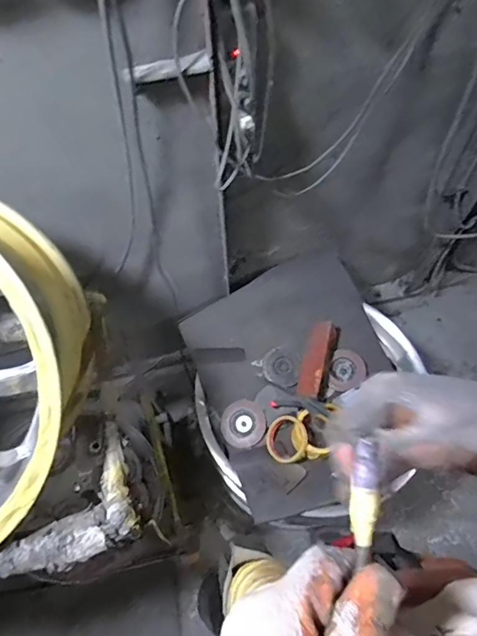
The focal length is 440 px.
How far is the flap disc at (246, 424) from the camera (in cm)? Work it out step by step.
Edge pixels: (243, 399), (243, 449)
Actual span ≈ 10.2 cm
Span in the image = 449 - 399 = 50 px
Distance = focal length * actual span / span in the image = 440 * 10.2 / 50 = 89.8 cm
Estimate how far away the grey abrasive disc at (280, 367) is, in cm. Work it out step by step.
Edge pixels: (280, 347), (280, 386)
Actual span ≈ 8.3 cm
Span in the image = 386 - 347 = 39 px
Distance = focal length * actual span / span in the image = 440 * 8.3 / 39 = 93.6 cm
